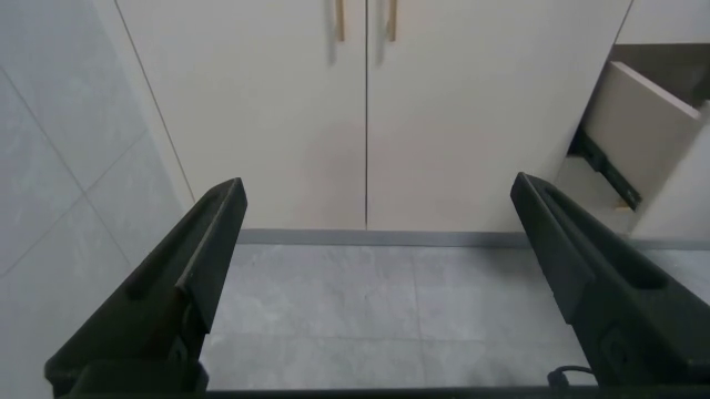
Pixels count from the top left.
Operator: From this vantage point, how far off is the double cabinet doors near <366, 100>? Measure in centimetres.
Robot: 68.9 cm
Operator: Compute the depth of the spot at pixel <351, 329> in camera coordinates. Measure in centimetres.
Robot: 84.3 cm
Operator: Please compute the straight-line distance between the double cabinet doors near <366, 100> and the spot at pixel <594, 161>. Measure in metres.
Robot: 0.449 m
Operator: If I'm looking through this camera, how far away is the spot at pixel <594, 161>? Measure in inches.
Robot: 26.8 in
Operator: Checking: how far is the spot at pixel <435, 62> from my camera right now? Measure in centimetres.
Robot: 63.5 cm
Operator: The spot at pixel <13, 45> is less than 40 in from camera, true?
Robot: yep
